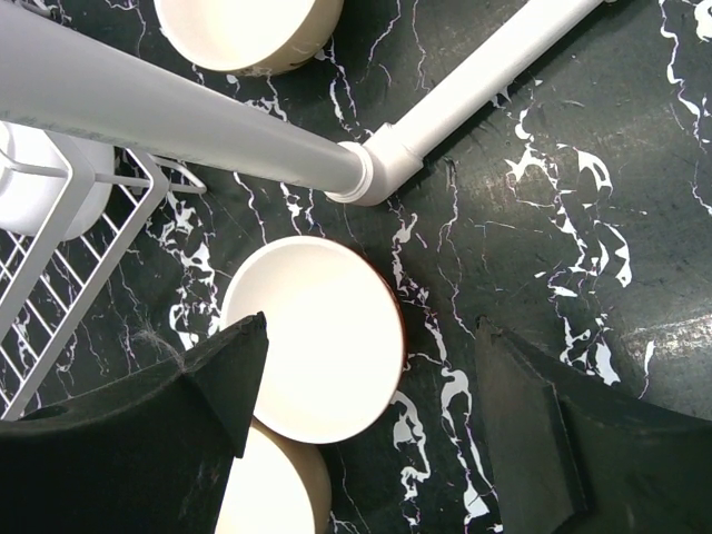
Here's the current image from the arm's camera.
Pixel (339, 305) vs pixel (685, 180): is the first one farther from the camera? Reply YES or NO. YES
What's the distance to pixel (40, 268) from the camera position? Roughly is fine. Depth: 293mm.
How much distance separates the camera from pixel (138, 464)? Roughly is fine. Depth: 77mm.
